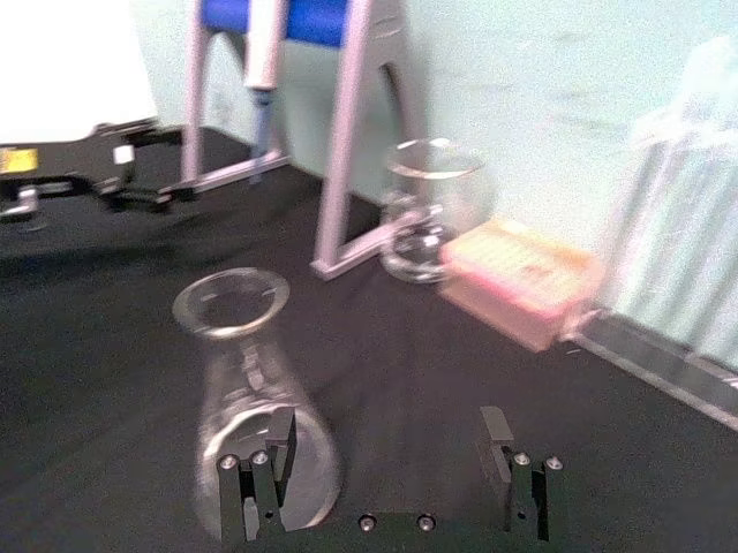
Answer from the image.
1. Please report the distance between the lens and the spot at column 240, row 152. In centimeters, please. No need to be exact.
about 75 centimeters
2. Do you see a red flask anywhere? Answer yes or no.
no
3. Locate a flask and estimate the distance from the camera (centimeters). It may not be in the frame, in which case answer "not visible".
column 256, row 393, 22 centimeters
